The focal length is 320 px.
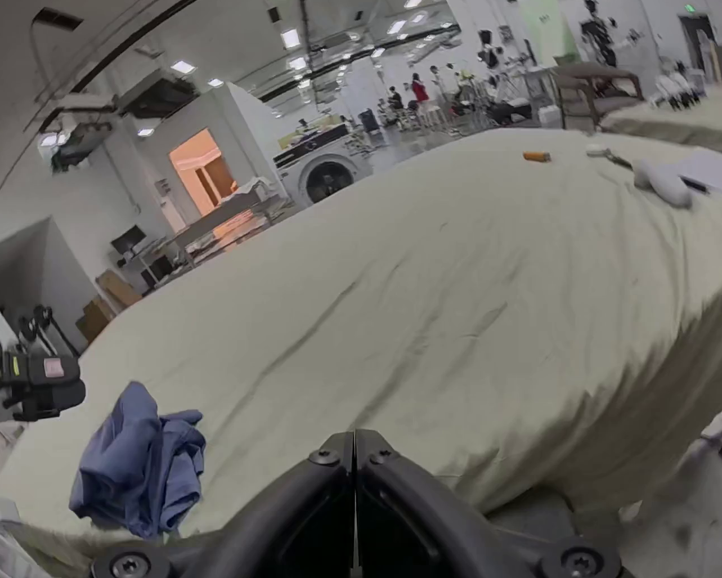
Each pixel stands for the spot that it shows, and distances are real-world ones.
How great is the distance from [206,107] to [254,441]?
7701 mm

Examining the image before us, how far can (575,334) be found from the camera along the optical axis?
0.226 metres

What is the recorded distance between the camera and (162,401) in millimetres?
433

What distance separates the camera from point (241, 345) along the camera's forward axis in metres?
0.475

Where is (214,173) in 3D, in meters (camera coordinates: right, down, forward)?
(-3.379, -2.699, 6.618)

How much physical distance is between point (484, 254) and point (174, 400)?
1.630 feet

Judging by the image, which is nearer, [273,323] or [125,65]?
[273,323]

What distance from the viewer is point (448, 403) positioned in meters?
0.236

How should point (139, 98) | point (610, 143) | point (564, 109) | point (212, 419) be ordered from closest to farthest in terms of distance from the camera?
point (212, 419) < point (610, 143) < point (564, 109) < point (139, 98)

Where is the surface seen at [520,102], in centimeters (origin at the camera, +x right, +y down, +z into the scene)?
(244.8, -288.5, 399.9)

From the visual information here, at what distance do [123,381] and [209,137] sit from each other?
290.69 inches

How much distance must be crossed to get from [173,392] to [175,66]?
9680 millimetres

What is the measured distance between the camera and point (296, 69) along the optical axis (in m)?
7.150

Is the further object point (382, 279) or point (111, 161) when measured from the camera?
point (111, 161)

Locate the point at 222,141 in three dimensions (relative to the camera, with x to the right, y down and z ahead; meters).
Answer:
(-3.069, -3.294, 6.224)

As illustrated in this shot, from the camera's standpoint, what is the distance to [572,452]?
0.183 metres

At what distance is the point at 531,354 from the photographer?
0.234 meters

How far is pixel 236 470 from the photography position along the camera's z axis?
0.264 meters

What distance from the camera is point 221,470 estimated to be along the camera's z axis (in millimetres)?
269

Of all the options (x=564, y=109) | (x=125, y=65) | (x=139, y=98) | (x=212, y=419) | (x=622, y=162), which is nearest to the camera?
(x=212, y=419)

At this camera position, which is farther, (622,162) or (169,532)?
(622,162)

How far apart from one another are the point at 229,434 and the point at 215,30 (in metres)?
9.768

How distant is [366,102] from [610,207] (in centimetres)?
850.1
